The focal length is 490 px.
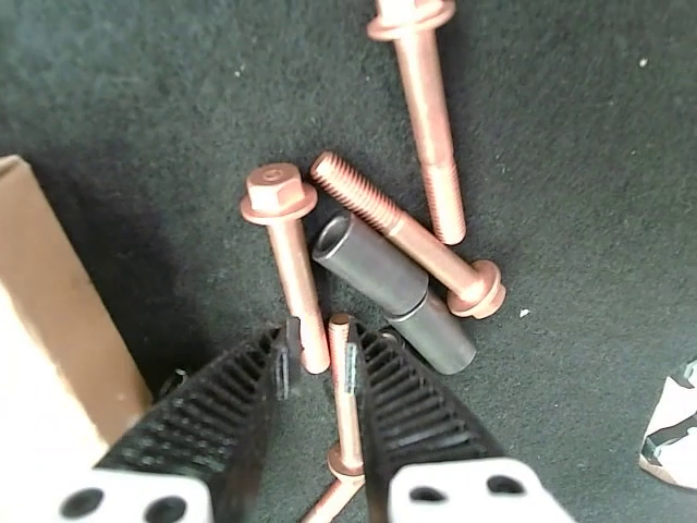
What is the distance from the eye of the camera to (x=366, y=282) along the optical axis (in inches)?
6.56

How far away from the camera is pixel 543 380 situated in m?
0.228

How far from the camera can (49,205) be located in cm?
15.0

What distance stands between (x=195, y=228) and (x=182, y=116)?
0.036 meters

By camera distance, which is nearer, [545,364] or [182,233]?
[182,233]

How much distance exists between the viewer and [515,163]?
0.168 meters

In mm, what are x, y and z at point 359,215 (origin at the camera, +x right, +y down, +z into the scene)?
(7, -12, 163)

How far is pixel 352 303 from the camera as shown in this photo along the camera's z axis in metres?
0.187

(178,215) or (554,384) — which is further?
(554,384)

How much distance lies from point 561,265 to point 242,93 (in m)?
0.136

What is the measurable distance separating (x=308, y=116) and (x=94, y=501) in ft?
0.366

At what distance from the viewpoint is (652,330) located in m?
0.222

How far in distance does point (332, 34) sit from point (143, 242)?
0.286 feet

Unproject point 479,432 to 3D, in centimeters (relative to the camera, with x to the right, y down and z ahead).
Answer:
(2.5, 3.3, 9.0)

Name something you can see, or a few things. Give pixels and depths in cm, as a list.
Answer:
- black cloth [566, 141]: 16.7 cm
- cardboard box [44, 295]: 14.0 cm
- loose sleeve [369, 258]: 16.2 cm

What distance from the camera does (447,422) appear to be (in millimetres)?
93

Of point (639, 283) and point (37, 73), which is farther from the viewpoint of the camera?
point (639, 283)

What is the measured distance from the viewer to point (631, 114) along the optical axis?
6.54 inches
